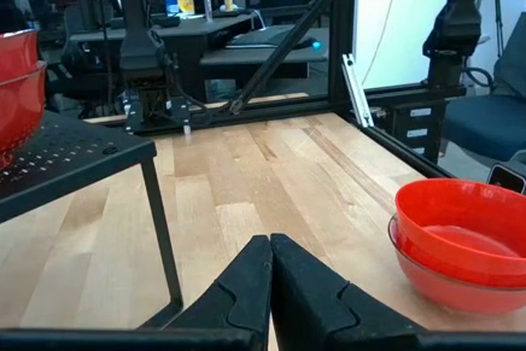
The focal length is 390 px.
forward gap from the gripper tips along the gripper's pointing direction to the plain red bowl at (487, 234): 8.0 in
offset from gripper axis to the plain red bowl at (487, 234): Right 8.1 in; down 3.9 in
